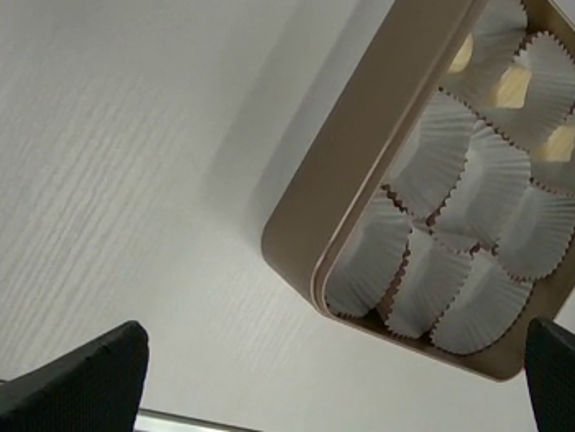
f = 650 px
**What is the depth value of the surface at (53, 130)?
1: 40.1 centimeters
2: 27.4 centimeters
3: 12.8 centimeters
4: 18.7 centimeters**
2

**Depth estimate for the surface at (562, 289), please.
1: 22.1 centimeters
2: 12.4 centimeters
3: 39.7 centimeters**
3

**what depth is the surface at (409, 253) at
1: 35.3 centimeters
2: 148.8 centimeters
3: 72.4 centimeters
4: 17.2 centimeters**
1

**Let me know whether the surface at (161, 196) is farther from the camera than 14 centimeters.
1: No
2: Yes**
2

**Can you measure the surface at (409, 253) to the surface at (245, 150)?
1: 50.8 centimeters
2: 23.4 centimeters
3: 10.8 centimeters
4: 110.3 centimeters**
3

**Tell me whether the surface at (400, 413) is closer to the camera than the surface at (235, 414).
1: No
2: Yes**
1

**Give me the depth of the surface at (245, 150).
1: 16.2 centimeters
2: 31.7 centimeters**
2

